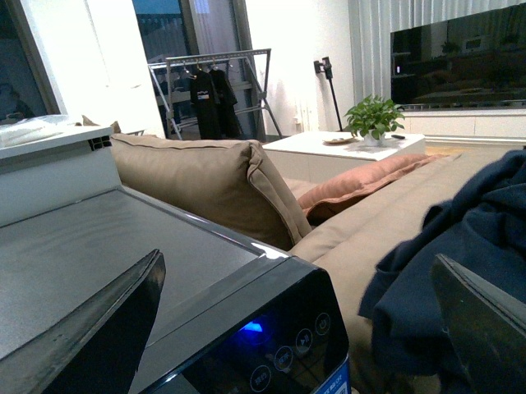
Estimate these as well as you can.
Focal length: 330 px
(1) How far ahead of the fingertips is the clothes @ column 460, row 247, measured along the gripper's pointing direction (mm)?
Solution: 114
(2) Is the washing machine @ column 99, row 255 left or right of the robot hand?
Solution: left
(3) Along the approach axis only, how far from the fingertips to the washing machine @ column 99, row 255 (mm)?
Solution: 212
